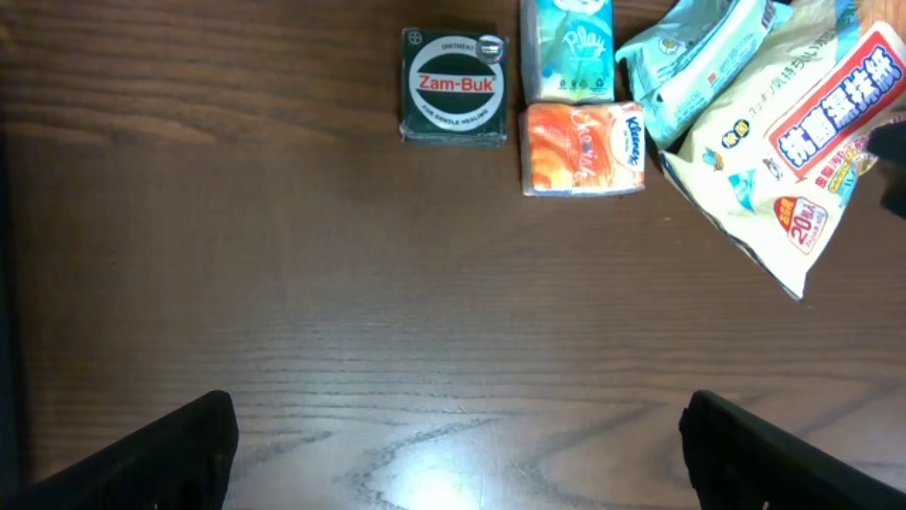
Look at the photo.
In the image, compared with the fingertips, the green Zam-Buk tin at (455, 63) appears higher.
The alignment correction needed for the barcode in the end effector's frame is 19.2 centimetres right and 7.8 centimetres up.
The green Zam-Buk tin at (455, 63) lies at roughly 26.9 centimetres from the camera.
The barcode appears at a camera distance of 27.9 centimetres.
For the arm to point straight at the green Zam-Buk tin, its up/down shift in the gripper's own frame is 5.5 centimetres up.
